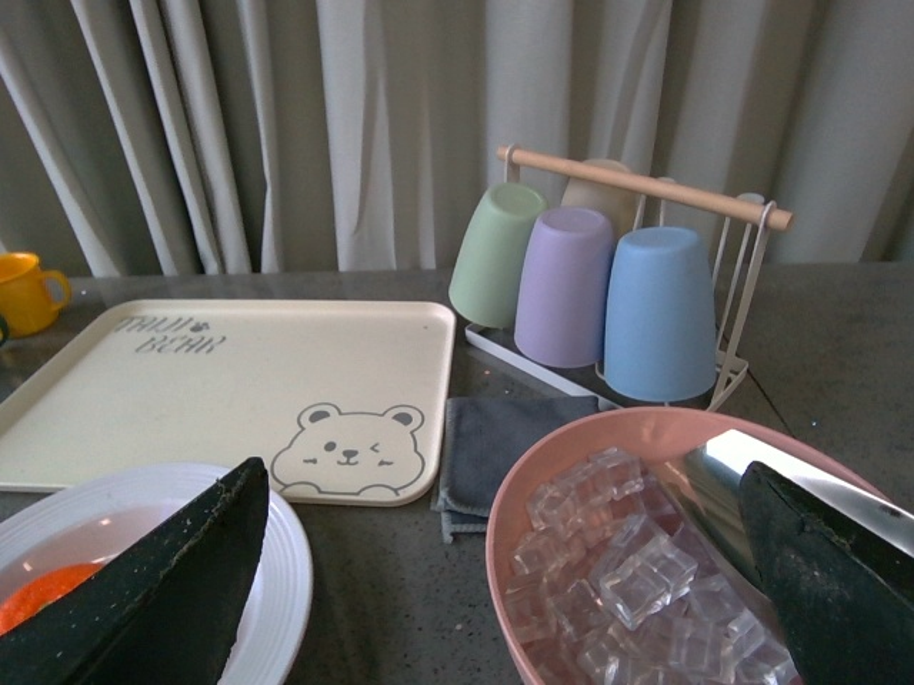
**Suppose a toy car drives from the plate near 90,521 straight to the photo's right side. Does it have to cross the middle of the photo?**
yes

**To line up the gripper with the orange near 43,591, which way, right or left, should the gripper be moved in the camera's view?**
left

